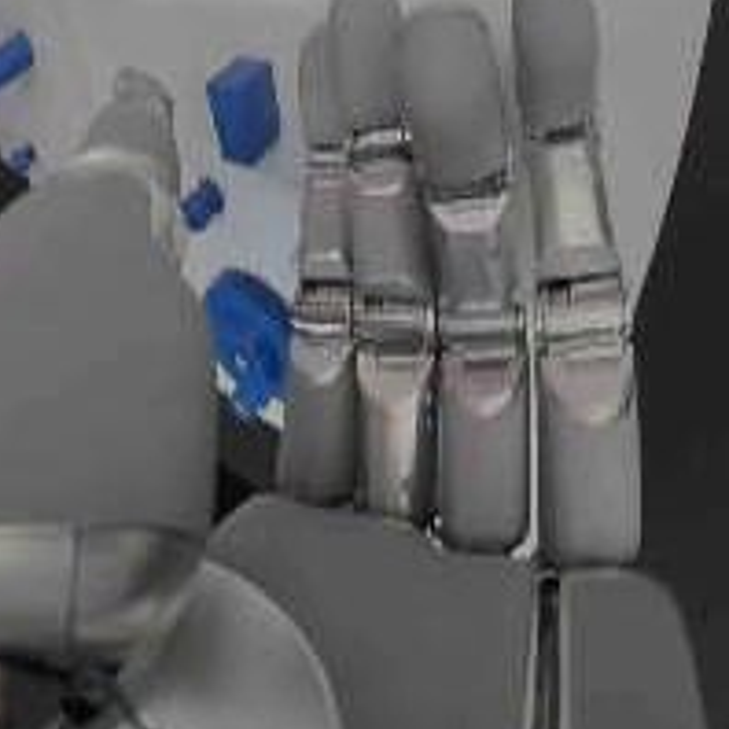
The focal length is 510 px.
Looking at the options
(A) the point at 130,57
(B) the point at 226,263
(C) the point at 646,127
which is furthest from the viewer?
(B) the point at 226,263

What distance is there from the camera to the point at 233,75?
0.123 meters

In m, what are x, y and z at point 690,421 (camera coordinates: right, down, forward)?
(0.117, 0.022, 0.165)

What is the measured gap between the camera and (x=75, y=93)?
186 millimetres

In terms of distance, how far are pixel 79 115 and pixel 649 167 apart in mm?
226

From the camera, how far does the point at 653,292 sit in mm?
142

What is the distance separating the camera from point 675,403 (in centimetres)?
16.3

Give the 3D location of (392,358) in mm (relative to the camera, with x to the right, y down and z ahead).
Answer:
(5, -1, 94)

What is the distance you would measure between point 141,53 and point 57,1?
0.054 m

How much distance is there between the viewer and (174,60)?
149 millimetres

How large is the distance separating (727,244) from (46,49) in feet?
0.876

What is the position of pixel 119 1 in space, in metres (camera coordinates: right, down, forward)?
(-0.087, -0.103, 0.144)

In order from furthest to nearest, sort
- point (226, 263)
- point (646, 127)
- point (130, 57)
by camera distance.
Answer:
point (226, 263) → point (130, 57) → point (646, 127)

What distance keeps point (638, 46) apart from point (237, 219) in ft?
0.486

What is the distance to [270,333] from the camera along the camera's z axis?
0.672 feet

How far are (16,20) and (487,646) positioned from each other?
0.266 meters

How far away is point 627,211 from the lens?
0.122 m

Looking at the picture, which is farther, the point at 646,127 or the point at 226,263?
the point at 226,263

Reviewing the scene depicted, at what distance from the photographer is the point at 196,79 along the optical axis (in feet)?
0.492

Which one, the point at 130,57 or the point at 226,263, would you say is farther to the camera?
the point at 226,263

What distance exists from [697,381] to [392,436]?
12.1 cm

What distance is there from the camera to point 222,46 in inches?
5.40
